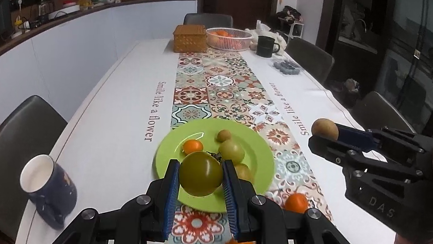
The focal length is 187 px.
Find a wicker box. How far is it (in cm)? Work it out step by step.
Position in the image: (189, 38)
Edge pixels: (173, 38), (206, 38)
Size in pixels = 206 - 173 = 33 px
Physical size ~ 15.0 cm
Depth = focal length * physical size / size in pixels = 187 * 15.0 / 33 = 85.0 cm
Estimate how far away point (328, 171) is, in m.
0.321
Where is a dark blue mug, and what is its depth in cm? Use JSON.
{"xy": [48, 192], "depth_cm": 18.9}
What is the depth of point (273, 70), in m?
0.718
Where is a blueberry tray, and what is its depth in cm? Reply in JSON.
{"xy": [286, 66], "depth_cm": 70.2}
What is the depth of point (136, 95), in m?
0.535
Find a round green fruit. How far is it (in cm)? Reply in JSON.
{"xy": [201, 173], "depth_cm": 10.2}
